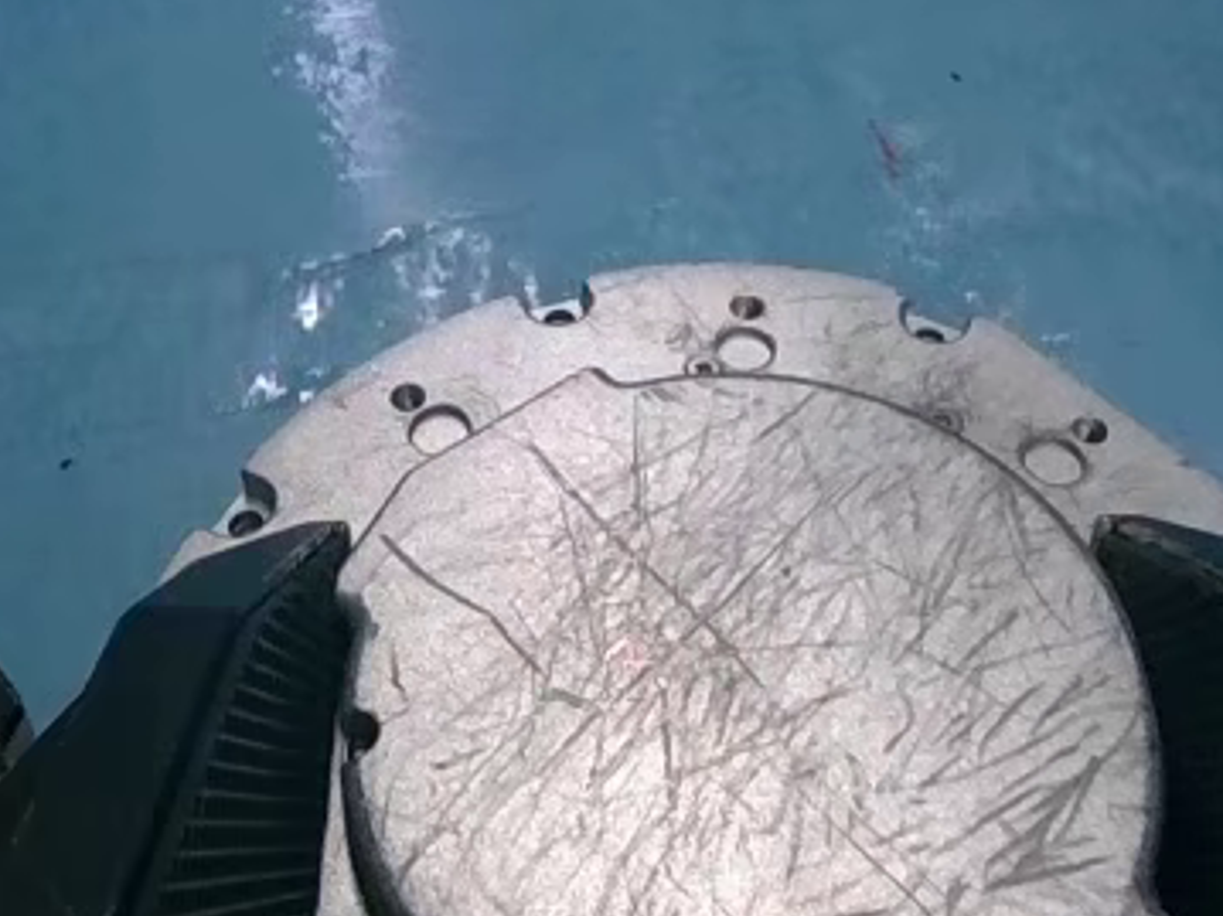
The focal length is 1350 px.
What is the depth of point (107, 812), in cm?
6.8
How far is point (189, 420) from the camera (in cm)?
16.4
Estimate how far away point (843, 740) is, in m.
0.088
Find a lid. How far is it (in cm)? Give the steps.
Pixel: (744, 737)
Edges: (355, 764), (1153, 764)
Span in the image = 1153 - 355 = 798 px
Actual span: about 5.1 cm
Distance from the camera = focal length * actual span / span in the image = 1350 * 5.1 / 798 = 8.6 cm
